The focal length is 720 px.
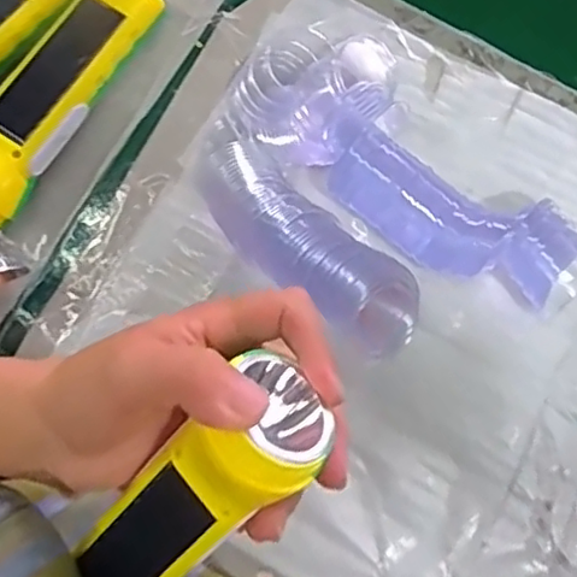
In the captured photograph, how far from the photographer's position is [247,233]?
40.0 centimetres

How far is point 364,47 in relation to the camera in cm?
41.0

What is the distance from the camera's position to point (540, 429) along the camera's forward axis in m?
0.400

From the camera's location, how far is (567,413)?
40.0 cm

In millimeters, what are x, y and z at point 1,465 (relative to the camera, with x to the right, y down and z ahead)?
(-111, 65, 313)

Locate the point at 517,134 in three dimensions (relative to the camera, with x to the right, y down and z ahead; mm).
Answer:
(138, -93, 411)

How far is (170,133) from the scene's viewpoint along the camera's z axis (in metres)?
0.429

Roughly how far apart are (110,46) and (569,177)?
27.8 cm

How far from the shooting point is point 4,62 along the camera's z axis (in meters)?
0.416

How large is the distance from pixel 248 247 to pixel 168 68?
0.421 feet

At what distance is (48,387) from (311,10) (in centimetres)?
26.8

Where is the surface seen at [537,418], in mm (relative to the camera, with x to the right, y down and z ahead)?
(138, 69, 400)

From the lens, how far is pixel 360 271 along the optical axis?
1.264 ft

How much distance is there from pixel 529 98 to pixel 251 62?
6.74 inches

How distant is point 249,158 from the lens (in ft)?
1.334

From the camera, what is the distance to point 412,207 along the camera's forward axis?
0.375m

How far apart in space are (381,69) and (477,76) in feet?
0.200

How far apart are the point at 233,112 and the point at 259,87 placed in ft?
0.071
